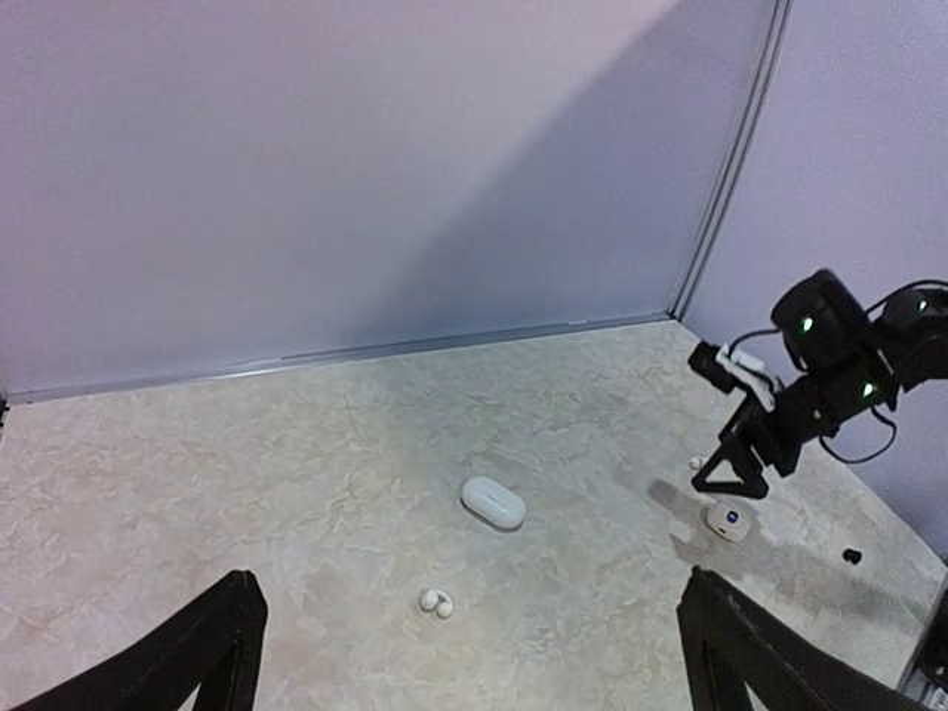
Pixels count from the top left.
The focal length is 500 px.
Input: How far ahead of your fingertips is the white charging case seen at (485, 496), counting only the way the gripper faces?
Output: About 308 mm.
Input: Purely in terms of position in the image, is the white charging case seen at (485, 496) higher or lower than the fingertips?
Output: Higher.
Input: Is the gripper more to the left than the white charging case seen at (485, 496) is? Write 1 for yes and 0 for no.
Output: 1
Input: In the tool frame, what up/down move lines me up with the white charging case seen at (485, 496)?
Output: Down by 243 mm.
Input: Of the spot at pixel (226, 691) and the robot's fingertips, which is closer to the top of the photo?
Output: The robot's fingertips.
